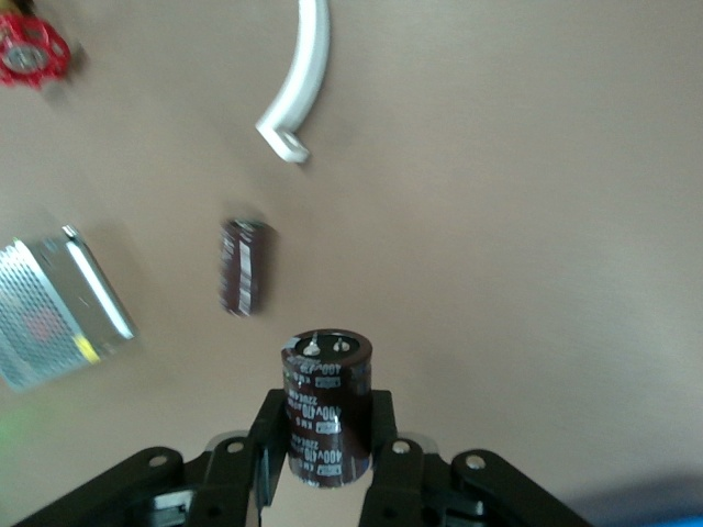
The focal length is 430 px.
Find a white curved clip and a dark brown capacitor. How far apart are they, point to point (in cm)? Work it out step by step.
White curved clip: at (302, 83), depth ≈ 24.0 cm
Dark brown capacitor: at (325, 413), depth ≈ 13.0 cm
Gap across the image ≈ 15.0 cm
Depth gap = 24.0 − 13.0 = 11.0 cm
Total distance = √(gap across the image² + depth gap²) = √(15.0² + 11.0²) = 18.6 cm
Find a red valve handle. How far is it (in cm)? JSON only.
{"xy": [33, 49], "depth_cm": 26.7}
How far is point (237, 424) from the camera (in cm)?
36.2
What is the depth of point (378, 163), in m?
0.266
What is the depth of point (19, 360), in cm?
35.4
